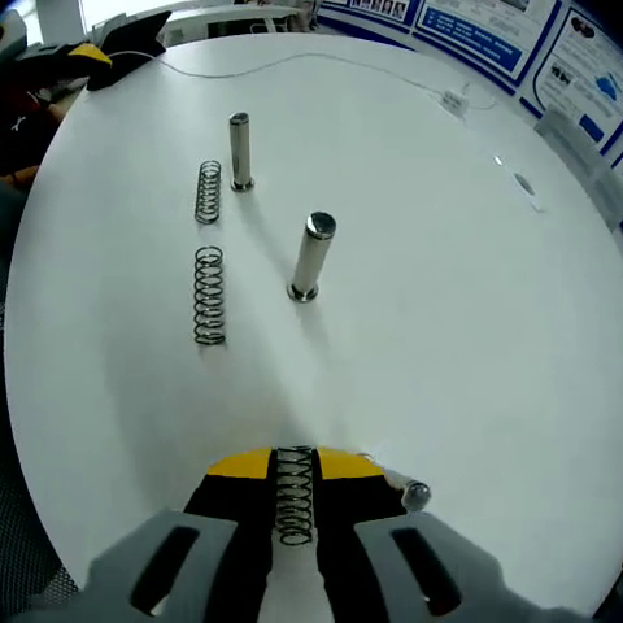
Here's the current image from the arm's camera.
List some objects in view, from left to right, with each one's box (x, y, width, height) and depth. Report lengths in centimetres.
1. silver metal pin: [228, 112, 26, 80]; 12.0 cm
2. silver metal pin: [287, 212, 49, 90]; 9.5 cm
3. silver metal pin: [401, 480, 30, 33]; 6.6 cm

